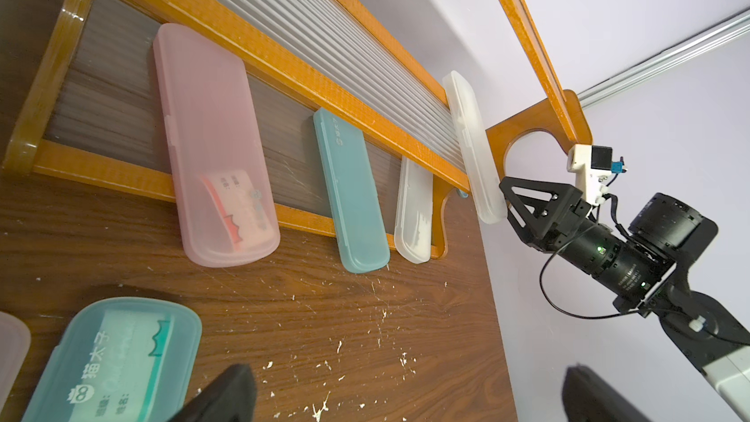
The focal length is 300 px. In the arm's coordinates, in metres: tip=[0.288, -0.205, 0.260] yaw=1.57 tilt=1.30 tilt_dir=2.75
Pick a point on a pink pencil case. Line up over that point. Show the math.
Pink pencil case: at (226, 207)
Spot straight below the gripper: (151, 407)
Error right in the image ≈ -0.014 m, ignoring height (the point only appears right of the landing spot because of the viewpoint)
Error up in the image ≈ 0.136 m
Image right, in the arm's axes = (cos(yaw), sin(yaw)) = (cos(1.57), sin(1.57)) = (0.001, 1.000)
Image up, in the arm's axes = (-sin(yaw), cos(yaw)) = (-1.000, 0.001)
Move = error right × image right + error up × image up = -0.014 × (0.001, 1.000) + 0.136 × (-1.000, 0.001) = (-0.136, -0.014) m
New position = tip + move = (0.288, -0.205) + (-0.136, -0.014) = (0.152, -0.219) m
Length of the move = √((-0.136)² + (-0.014)²) = 0.137 m
Lined up before moving (within 0.02 m)? 0.137 ≥ 0.02, so no
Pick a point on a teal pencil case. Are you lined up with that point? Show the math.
Teal pencil case: at (353, 199)
Spot straight below the gripper: (151, 407)
Error right in the image ≈ 0.120 m
Error up in the image ≈ 0.220 m
Image right, in the arm's axes = (cos(yaw), sin(yaw)) = (cos(1.57), sin(1.57)) = (0.001, 1.000)
Image up, in the arm's axes = (-sin(yaw), cos(yaw)) = (-1.000, 0.001)
Move = error right × image right + error up × image up = 0.120 × (0.001, 1.000) + 0.220 × (-1.000, 0.001) = (-0.220, 0.120) m
New position = tip + move = (0.288, -0.205) + (-0.220, 0.120) = (0.068, -0.085) m
Length of the move = √((-0.220)² + 0.120²) = 0.251 m
Lined up (within 0.02 m)? 0.251 ≥ 0.02, so no
